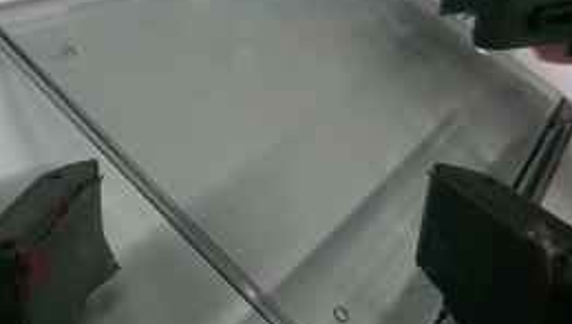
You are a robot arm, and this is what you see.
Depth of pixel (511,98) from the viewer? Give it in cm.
29.9 centimetres, roughly.
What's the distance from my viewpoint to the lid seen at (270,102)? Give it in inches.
Its depth is about 6.6 inches.
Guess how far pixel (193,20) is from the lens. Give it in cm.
I'd say 15.9 centimetres.
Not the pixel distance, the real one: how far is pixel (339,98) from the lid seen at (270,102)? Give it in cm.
Around 3.7 centimetres.
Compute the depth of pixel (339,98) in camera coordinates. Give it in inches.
The camera is 7.6 inches from pixel (339,98).
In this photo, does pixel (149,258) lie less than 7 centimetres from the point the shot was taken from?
no
